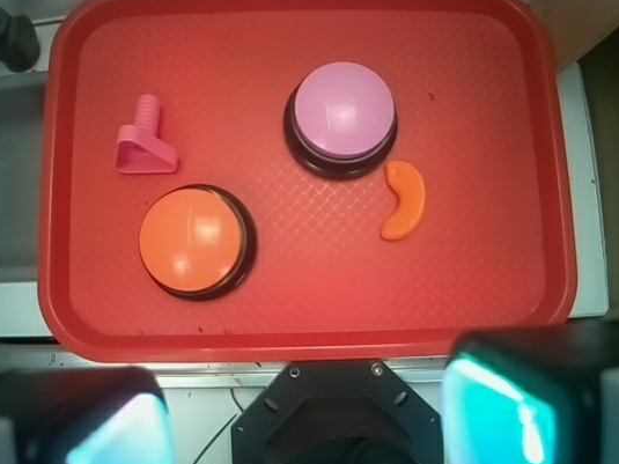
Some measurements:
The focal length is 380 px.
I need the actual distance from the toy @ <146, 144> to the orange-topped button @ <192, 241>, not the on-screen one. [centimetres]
7.7

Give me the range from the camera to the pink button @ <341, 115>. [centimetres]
26.9

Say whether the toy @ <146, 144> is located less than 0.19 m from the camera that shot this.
Nope.

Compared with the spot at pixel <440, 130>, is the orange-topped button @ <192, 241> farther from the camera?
Nope.

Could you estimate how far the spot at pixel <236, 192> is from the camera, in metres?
0.296

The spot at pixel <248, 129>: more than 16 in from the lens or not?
Nope.

